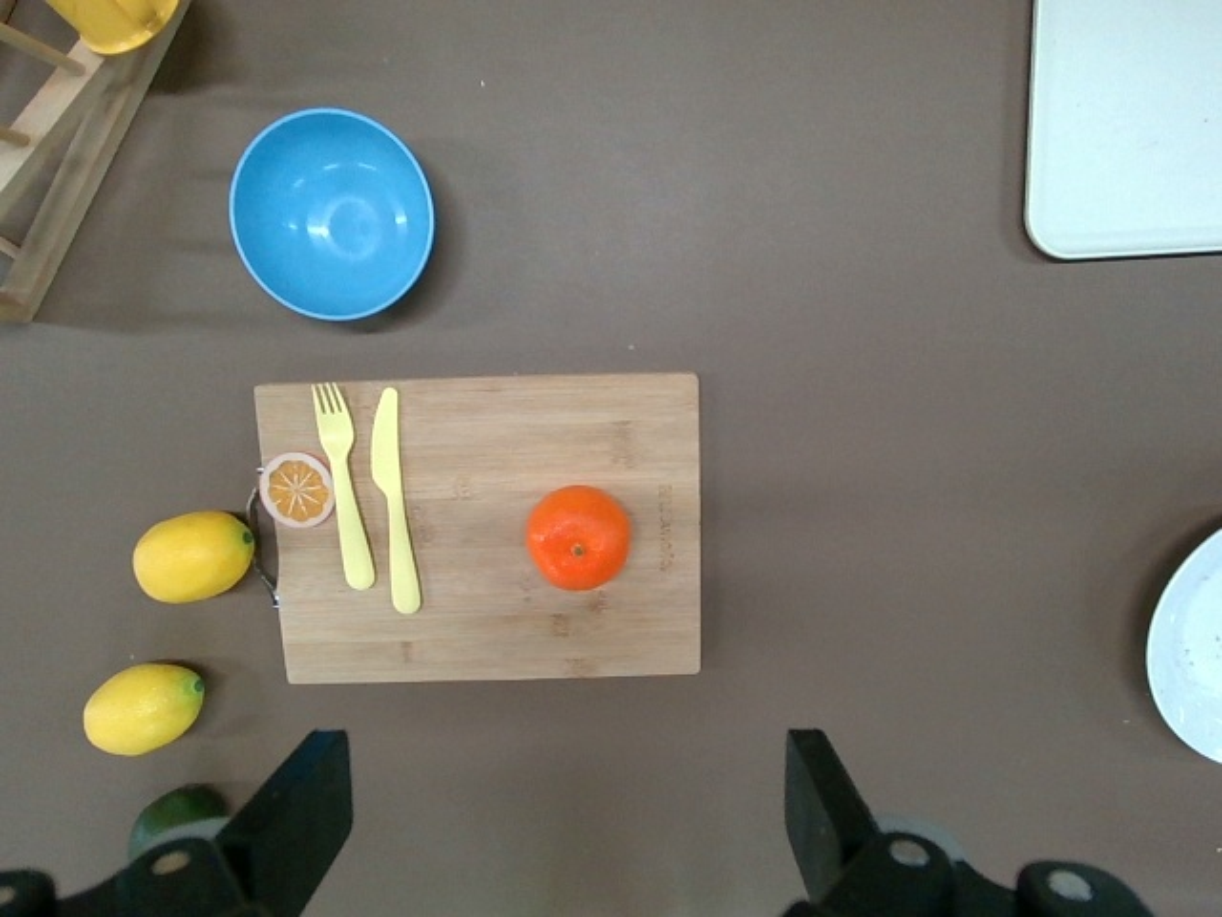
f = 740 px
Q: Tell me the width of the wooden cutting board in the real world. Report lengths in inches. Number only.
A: 12.8
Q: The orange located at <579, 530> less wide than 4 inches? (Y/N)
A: Y
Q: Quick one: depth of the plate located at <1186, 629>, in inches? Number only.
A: 23.0
